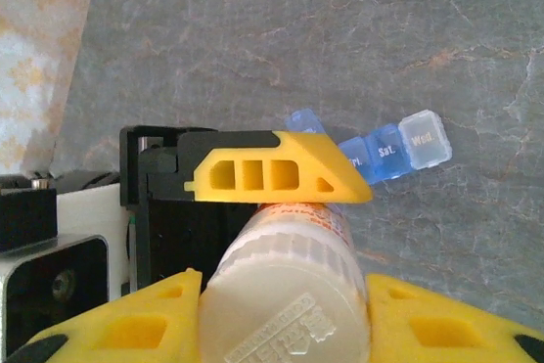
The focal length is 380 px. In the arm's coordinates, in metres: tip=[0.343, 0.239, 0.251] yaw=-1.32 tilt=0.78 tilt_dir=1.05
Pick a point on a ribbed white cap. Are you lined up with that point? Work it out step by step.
Ribbed white cap: at (285, 314)
Spot straight below the gripper: (290, 293)
Gap right in the image ≈ 0.007 m
Gap up in the image ≈ -0.001 m
Image right, in the arm's axes = (cos(yaw), sin(yaw)) = (cos(-1.32), sin(-1.32)) = (0.248, -0.969)
Image up, in the arm's axes = (-sin(yaw), cos(yaw)) = (0.969, 0.248)
Move = gap right · image right + gap up · image up = 0.007 · (0.248, -0.969) + (-0.001) · (0.969, 0.248) = (0.001, -0.007) m
New position = tip + move = (0.343, 0.239) + (0.001, -0.007) = (0.344, 0.232) m
Distance to move = √(0.001² + (-0.007)²) = 0.007 m
Lined up (within 0.02 m)? 0.007 < 0.02, so yes
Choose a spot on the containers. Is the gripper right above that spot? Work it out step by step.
Containers: at (387, 152)
Spot straight below the gripper: (290, 293)
Gap right in the image ≈ -0.053 m (measured parallel to the ground, though from here the point appears right of the landing spot)
Gap up in the image ≈ 0.046 m
Image right, in the arm's axes = (cos(yaw), sin(yaw)) = (cos(-1.32), sin(-1.32)) = (0.248, -0.969)
Image up, in the arm's axes = (-sin(yaw), cos(yaw)) = (0.969, 0.248)
Move = gap right · image right + gap up · image up = -0.053 · (0.248, -0.969) + 0.046 · (0.969, 0.248) = (0.031, 0.063) m
New position = tip + move = (0.343, 0.239) + (0.031, 0.063) = (0.374, 0.302) m
Distance to move = √(0.031² + 0.063²) = 0.070 m
Lined up (within 0.02 m)? 0.070 ≥ 0.02, so no
